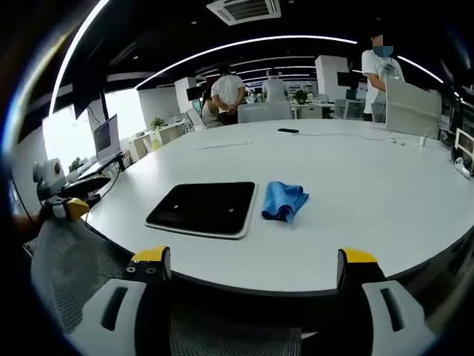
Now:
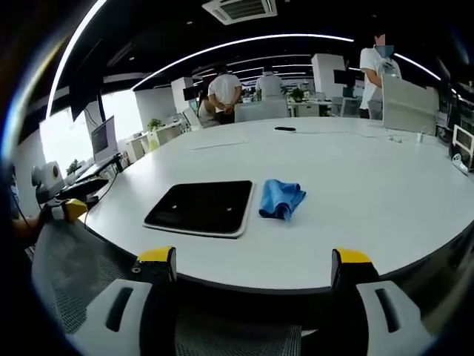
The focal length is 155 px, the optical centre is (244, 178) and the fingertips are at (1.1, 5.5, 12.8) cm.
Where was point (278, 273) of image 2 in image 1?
[281, 274]
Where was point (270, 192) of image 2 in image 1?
[273, 194]
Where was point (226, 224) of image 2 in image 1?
[228, 225]
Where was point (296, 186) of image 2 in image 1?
[299, 188]
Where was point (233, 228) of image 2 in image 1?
[235, 229]
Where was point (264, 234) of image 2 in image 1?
[267, 236]
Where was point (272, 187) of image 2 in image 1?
[275, 189]
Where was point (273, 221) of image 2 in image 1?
[276, 223]
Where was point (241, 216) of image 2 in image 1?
[244, 218]
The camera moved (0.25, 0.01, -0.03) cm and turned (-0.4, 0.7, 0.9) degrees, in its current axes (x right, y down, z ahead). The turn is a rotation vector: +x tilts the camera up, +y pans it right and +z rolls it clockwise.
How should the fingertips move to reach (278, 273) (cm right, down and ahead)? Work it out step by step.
Same point in image 1: (281, 274)
Lens distortion: too large to triangulate
Estimated depth: about 16.2 cm
Right of the camera: about 4.1 cm
Down from the camera: about 11.6 cm
From the fingertips = (right, down, depth) - fingertips = (4.1, 11.6, 16.2) - (1.1, 5.5, 12.8) = (3.0, 6.1, 3.4) cm
Would closing now pinch that exact spot? no
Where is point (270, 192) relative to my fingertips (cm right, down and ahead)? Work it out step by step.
Same point in image 1: (273, 194)
Lens distortion: small
Corrected for the turn = (273, 194) rotated by (0.4, -0.7, -0.9) degrees = (271, 192)
Shift in x = 271 - 270 = 1 px, too small to triangulate
Estimated depth: about 28.5 cm
Right of the camera = (x - centre x) * depth / focal length = (270 - 244) * 28.5 / 155 = 4.8 cm
Down from the camera = (y - centre y) * depth / focal length = (192 - 178) * 28.5 / 155 = 2.6 cm
From the fingertips = (right, down, depth) - fingertips = (4.8, 2.6, 28.5) - (1.1, 5.5, 12.8) = (3.7, -2.9, 15.7) cm
Would closing now pinch that exact spot? no
